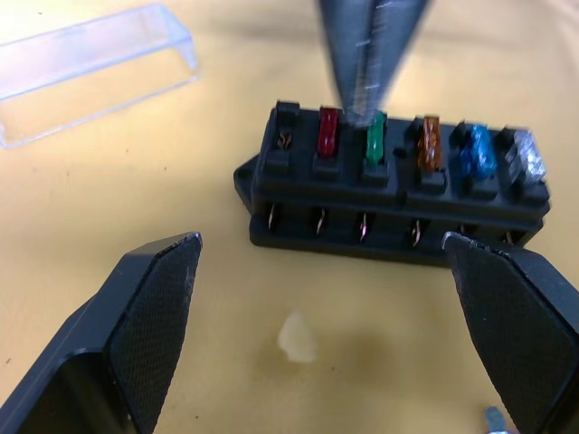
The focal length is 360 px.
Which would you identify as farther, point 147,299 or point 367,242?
point 367,242

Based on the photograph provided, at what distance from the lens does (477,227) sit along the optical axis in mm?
113

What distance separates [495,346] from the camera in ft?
0.25

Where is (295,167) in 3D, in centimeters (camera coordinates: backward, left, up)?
(-11.2, -0.2, 1.5)

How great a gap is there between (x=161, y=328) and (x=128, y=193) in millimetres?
84

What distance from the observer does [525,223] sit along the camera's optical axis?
10.9cm

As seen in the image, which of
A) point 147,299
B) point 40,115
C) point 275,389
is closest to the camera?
point 147,299

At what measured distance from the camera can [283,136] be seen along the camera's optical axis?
0.12 meters

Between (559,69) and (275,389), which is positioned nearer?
(275,389)

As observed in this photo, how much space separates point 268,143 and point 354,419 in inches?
3.42

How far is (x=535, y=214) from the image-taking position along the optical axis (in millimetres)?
106

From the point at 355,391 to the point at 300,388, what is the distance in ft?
0.05

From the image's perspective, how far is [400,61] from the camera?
0.289 ft

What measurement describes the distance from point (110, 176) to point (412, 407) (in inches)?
5.34

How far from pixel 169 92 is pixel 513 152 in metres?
0.15

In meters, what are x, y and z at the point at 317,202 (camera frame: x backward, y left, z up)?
(-0.111, -0.009, 0.004)

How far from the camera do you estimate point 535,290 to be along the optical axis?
0.214 ft

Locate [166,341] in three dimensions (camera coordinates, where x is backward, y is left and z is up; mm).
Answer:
(-75, 26, -27)

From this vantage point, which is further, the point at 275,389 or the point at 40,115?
the point at 40,115

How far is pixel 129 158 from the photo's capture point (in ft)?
0.49

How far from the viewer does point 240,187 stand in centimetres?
13.1

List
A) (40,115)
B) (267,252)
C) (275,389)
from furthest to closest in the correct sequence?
(40,115) > (267,252) > (275,389)

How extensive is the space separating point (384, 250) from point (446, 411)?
0.05 metres
